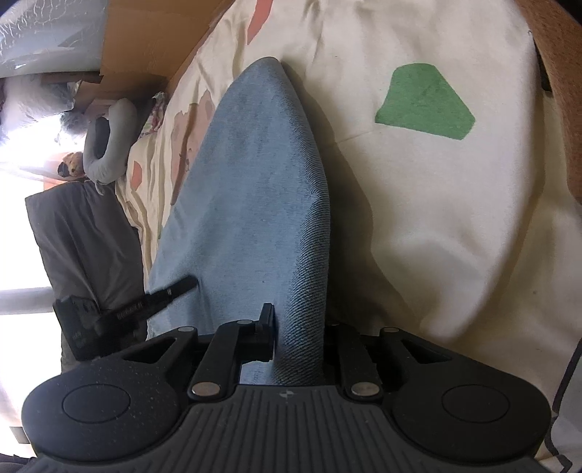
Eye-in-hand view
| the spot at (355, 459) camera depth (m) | 0.035 |
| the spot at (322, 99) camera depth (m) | 0.155 |
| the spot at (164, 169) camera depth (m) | 0.517 |
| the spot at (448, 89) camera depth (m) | 0.089 |
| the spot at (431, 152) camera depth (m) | 0.102 |
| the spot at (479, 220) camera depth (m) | 0.086 |
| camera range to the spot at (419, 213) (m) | 0.111 |
